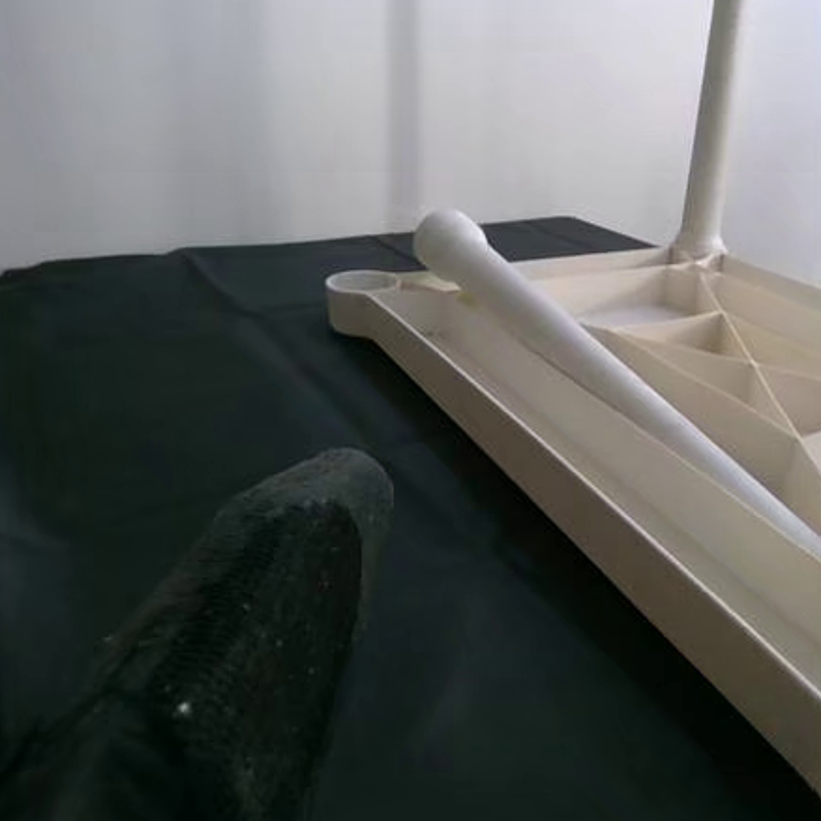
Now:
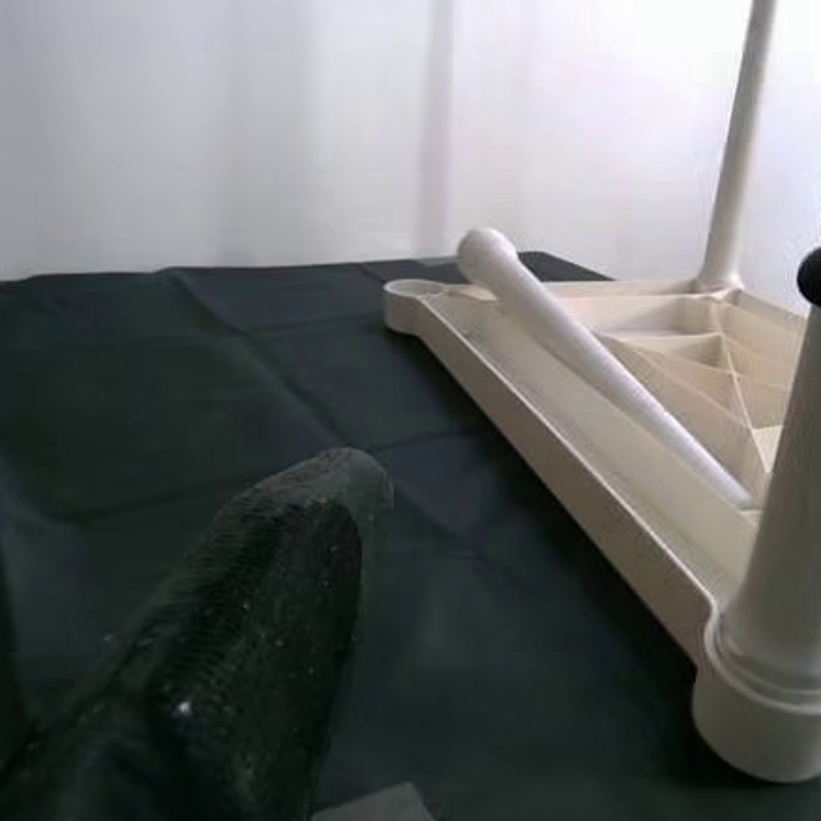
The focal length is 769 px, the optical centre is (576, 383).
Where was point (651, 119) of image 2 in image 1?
[620, 78]
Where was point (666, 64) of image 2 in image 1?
[631, 18]
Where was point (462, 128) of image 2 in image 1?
[417, 104]
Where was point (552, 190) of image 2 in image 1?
[520, 163]
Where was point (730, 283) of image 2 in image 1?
[713, 249]
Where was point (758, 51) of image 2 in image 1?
out of view
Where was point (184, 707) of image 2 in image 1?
on the gripper
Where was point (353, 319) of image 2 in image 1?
[310, 322]
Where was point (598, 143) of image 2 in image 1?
[566, 109]
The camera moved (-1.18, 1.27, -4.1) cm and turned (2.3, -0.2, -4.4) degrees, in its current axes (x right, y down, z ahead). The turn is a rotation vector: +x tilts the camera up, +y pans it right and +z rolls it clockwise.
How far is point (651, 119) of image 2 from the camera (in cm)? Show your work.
Match in image 1: (620, 78)
Lens distortion: small
Without the rotation = (620, 78) rotated by (-2.3, 0.2, 4.4) degrees = (644, 117)
Disparity in x = 644 - 651 = -7 px, too small to triangulate
Depth by eye ≈ 87.9 cm
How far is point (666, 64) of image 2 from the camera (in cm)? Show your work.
Match in image 1: (631, 18)
Lens distortion: small
Without the rotation = (631, 18) rotated by (-2.3, 0.2, 4.4) degrees = (659, 60)
Disparity in x = 659 - 666 = -7 px, too small to triangulate
Depth by eye ≈ 86.5 cm
